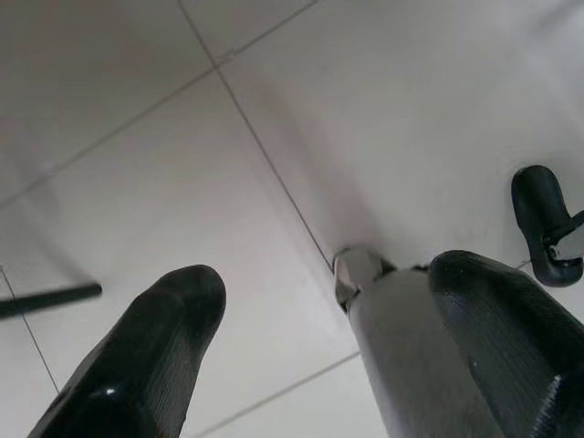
Where along the depth axis is pixel (321, 167), counting from the camera, in cm? Answer in JSON. -> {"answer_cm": 62.5}
Next: pixel (491, 153) or pixel (110, 332), which is closer to the camera? Answer in JSON. -> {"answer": "pixel (110, 332)"}
Which one is deeper in the image, pixel (336, 240) or pixel (543, 408)? Answer in JSON. -> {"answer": "pixel (336, 240)"}
Please identify which of pixel (543, 201) and pixel (113, 277) is nearest the camera. Answer in JSON. -> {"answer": "pixel (543, 201)"}
